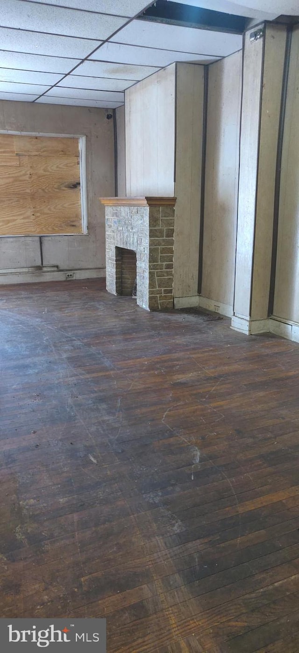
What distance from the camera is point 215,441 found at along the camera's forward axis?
2.58 m

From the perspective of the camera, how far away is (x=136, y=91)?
6094 millimetres

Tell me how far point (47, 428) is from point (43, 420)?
0.11 m

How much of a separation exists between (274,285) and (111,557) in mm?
3453

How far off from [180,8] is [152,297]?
2876mm

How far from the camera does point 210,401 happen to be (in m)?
3.09

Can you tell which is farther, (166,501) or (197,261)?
(197,261)

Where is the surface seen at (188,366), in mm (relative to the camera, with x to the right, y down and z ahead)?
(315, 323, 3748)

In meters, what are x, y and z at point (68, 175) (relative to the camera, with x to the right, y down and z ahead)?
(-1.36, -2.53, 7.70)

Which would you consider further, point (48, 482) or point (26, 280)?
point (26, 280)

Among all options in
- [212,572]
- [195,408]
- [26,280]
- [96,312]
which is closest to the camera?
[212,572]

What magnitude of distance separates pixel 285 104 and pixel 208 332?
2253mm

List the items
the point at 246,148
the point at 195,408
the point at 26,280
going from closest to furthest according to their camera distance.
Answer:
the point at 195,408
the point at 246,148
the point at 26,280

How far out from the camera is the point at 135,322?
16.5ft

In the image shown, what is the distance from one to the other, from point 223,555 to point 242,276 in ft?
10.7

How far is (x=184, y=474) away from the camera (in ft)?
7.45

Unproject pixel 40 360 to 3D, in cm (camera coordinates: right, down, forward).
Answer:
(-91, 29, 384)

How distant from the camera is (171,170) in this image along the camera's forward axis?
537cm

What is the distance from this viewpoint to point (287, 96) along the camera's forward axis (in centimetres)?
419

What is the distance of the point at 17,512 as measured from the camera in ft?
6.55

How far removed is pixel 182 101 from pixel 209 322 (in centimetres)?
253

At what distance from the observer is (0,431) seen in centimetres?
268

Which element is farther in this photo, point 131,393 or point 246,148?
point 246,148
